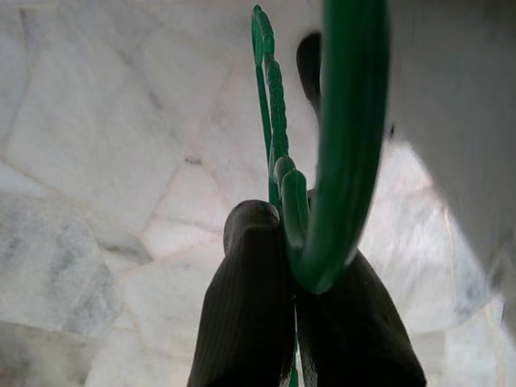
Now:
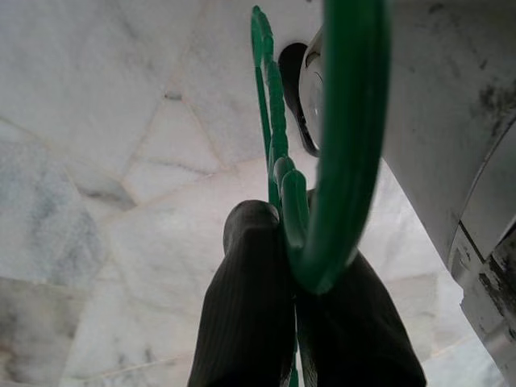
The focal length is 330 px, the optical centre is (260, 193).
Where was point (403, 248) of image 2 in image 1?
[414, 306]
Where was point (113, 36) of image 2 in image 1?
[138, 105]
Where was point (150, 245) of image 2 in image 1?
[165, 297]
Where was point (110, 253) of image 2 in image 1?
[125, 304]
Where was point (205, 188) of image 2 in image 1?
[220, 245]
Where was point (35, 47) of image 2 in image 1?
[65, 114]
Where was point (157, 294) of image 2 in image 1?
[169, 344]
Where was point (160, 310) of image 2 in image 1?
[172, 359]
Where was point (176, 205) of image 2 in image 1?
[192, 261]
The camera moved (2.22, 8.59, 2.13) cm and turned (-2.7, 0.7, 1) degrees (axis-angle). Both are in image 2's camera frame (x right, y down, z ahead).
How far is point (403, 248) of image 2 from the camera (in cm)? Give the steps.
Match in image 1: (414, 306)
Lens distortion: small
Without the rotation = (414, 306) rotated by (2.7, -0.7, -1) degrees = (409, 286)
Disparity in y = 286 - 248 = 38 px
Pixels from centre = 286 - 193 = 93 px
Depth = (focal length * move down - pixels from centre * move ahead) / disparity = (330 * 8.59 - 93 * 2.13) / 38 = (2834.7 - 198.09) / 38 = 2636.61 / 38 = 69.4 cm
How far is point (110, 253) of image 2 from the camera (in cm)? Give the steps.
Match in image 1: (125, 304)
Lens distortion: small
Without the rotation = (125, 304) rotated by (2.7, -0.7, -1) degrees = (124, 290)
Disparity in y = 290 - 253 = 37 px
Pixels from centre = 290 - 193 = 97 px
Depth = (focal length * move down - pixels from centre * move ahead) / disparity = (330 * 8.59 - 97 * 2.13) / 37 = (2834.7 - 206.61) / 37 = 2628.09 / 37 = 71.0 cm
